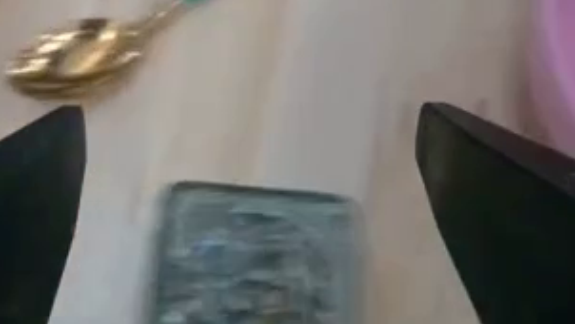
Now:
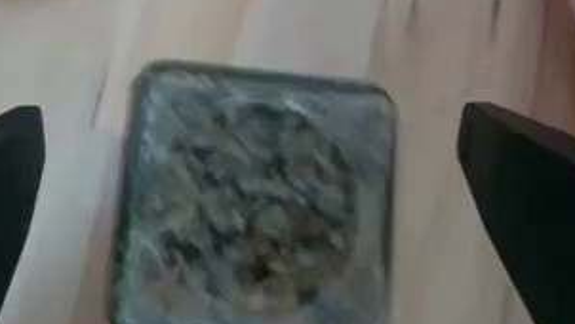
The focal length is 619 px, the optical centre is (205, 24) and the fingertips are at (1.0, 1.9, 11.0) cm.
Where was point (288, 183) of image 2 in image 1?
[283, 273]
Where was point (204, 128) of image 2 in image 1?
[218, 233]
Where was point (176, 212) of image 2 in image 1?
[200, 297]
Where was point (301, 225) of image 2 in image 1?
[294, 306]
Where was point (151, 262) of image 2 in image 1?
out of view
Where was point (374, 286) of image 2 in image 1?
out of view
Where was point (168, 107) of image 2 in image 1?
[189, 218]
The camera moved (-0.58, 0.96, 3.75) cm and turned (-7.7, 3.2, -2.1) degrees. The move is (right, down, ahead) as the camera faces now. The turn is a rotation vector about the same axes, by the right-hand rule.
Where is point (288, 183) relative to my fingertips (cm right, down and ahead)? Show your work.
Same point in image 1: (283, 273)
Lens distortion: small
Corrected for the turn = (283, 273) rotated by (7.7, -3.2, 2.1) degrees = (238, 182)
Shift in x = 238 − 288 = -50 px
Pixels from centre = 238 − 205 = 33 px
Depth = (focal length × move right − pixels from centre × move ahead) / shift = (619 × (-0.58) − 33 × 3.75) / (-50) = (-359.02 − 123.75) / (-50) = -482.77 / (-50) = 9.7 cm
Right of the camera = (x − centre x) × depth / focal length = (288 − 205) × 9.7 / 619 = 1.3 cm
Down from the camera = (y − centre y) × depth / focal length = (183 − 24) × 9.7 / 619 = 2.5 cm
Offset = (right, down, depth) − fingertips = (1.3, 2.5, 9.7) − (1.0, 1.9, 11.0) = (0.3, 0.6, -1.3) cm
Would closing now pinch that exact spot? yes
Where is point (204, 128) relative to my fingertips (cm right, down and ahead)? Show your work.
Same point in image 1: (218, 233)
Lens distortion: small
Corrected for the turn = (218, 233) rotated by (7.7, -3.2, 2.1) degrees = (178, 144)
Shift in x = 178 − 204 = -26 px
Pixels from centre = 178 − 205 = -27 px
Depth = (focal length × move right − pixels from centre × move ahead) / shift = (619 × (-0.58) − (-27) × 3.75) / (-26) = (-359.02 − (-101.25)) / (-26) = -257.77 / (-26) = 9.9 cm
Right of the camera = (x − centre x) × depth / focal length = (204 − 205) × 9.9 / 619 = 0.0 cm
Down from the camera = (y − centre y) × depth / focal length = (128 − 24) × 9.9 / 619 = 1.7 cm
Offset = (right, down, depth) − fingertips = (0.0, 1.7, 9.9) − (1.0, 1.9, 11.0) = (-1.0, -0.2, -1.1) cm
Would closing now pinch that exact spot? yes
